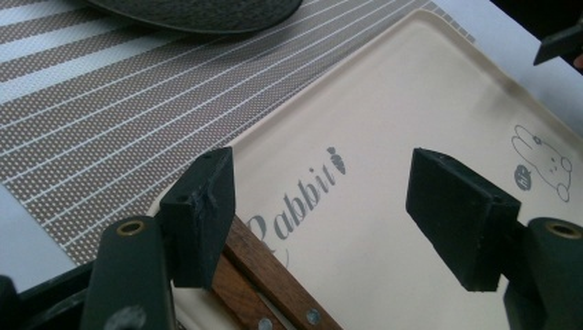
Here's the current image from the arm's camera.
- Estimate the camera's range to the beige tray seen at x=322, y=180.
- Around 185 mm.
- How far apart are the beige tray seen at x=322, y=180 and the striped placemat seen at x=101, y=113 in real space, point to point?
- Around 129 mm.
